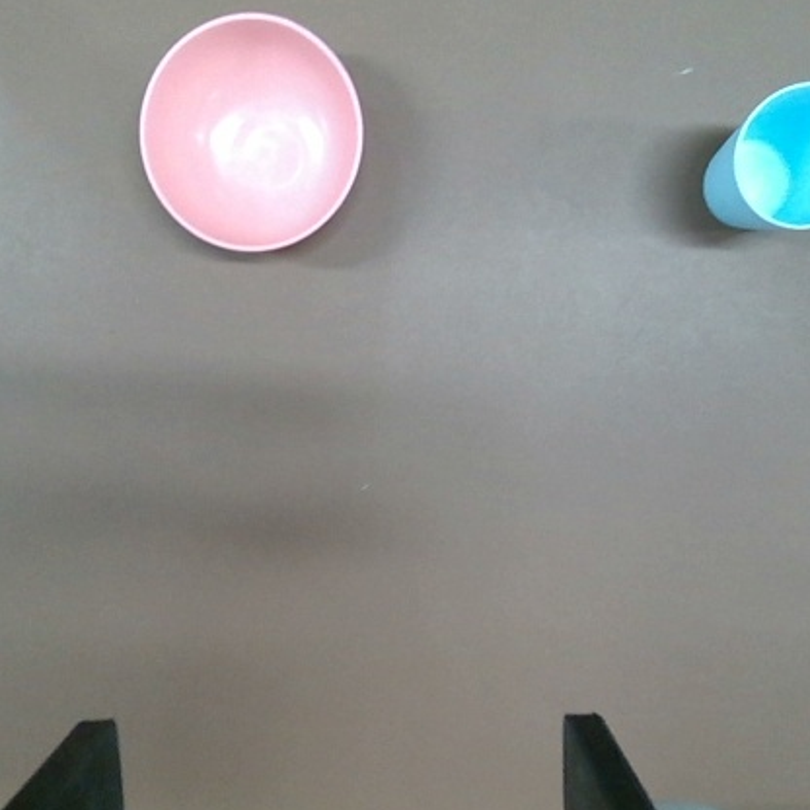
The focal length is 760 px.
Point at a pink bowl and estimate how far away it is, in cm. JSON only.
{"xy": [254, 121], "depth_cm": 48.2}
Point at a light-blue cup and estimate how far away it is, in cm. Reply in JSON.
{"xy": [803, 160], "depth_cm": 45.7}
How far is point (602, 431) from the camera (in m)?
0.511
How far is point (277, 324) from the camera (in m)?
0.514
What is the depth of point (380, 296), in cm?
50.6
